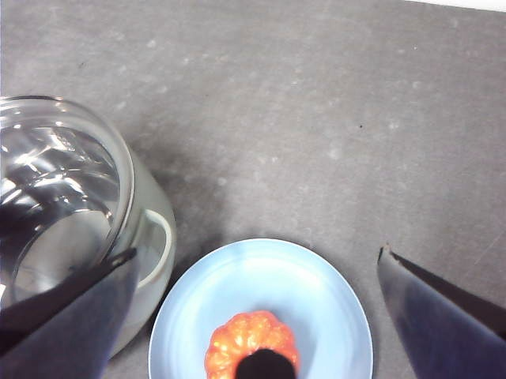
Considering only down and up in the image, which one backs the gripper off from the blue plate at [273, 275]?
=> up
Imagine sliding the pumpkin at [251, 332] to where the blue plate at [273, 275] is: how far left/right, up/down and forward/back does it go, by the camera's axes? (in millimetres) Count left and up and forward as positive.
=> -21, +27, +77
